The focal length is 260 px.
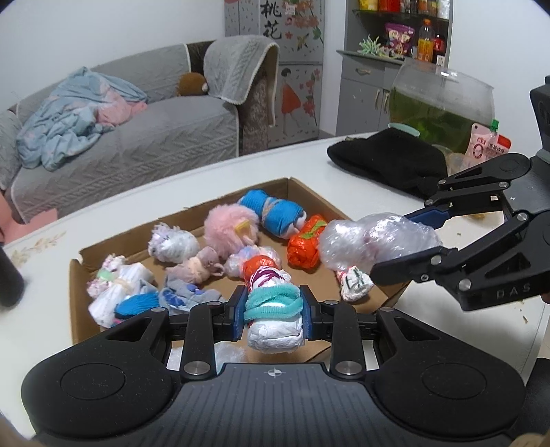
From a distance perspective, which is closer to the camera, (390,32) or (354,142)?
(354,142)

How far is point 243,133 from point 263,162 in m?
0.83

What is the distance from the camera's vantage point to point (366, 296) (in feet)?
0.88

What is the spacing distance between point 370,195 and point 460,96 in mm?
343

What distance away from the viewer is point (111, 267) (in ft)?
0.84

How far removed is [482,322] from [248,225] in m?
0.32

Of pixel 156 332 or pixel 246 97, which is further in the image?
pixel 246 97

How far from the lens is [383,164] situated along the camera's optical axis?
17.10 inches

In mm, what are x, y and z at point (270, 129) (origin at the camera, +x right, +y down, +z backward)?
(-21, -668, -1544)

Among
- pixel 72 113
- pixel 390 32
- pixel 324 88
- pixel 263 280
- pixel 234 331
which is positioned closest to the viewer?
pixel 234 331

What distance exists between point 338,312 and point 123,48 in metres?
1.83

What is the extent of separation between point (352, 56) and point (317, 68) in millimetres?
287

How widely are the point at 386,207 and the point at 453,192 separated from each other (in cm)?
25.6

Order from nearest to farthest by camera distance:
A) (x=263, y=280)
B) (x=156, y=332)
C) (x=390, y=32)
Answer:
(x=156, y=332) → (x=263, y=280) → (x=390, y=32)

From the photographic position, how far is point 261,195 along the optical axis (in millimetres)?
332

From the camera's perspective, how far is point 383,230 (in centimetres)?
15.4

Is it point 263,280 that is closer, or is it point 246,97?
point 263,280

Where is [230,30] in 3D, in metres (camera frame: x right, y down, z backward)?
(-0.294, -1.388, -1.328)

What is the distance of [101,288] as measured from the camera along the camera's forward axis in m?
0.23

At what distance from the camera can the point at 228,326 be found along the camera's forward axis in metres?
0.10

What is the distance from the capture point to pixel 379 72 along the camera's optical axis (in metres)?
1.14

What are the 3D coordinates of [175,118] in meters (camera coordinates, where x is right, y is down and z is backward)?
(-0.455, -0.533, -1.042)

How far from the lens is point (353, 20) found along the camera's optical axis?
1106 mm
